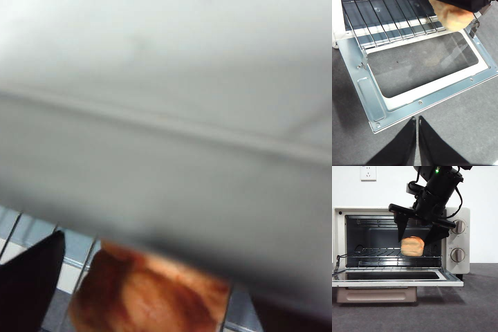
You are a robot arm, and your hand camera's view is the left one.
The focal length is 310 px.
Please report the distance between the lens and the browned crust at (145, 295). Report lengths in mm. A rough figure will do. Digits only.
96
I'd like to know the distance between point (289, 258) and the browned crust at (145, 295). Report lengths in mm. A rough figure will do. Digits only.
63
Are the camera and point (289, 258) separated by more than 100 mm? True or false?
true
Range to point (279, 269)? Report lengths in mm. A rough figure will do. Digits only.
91
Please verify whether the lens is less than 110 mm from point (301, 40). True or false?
false
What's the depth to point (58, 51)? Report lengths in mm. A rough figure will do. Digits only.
188
